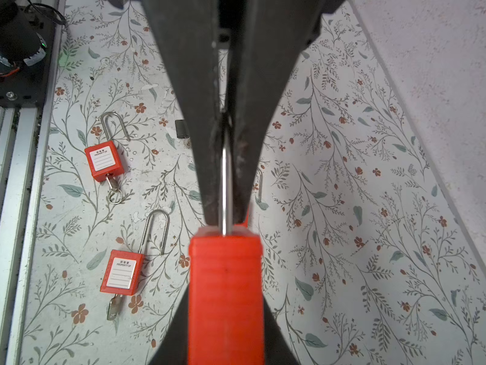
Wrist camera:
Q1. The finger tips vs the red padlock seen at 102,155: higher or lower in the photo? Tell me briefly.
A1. The finger tips are lower in the photo.

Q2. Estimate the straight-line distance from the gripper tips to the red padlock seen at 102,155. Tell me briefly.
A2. Something like 0.28 m.

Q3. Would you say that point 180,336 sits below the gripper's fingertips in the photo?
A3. Yes.

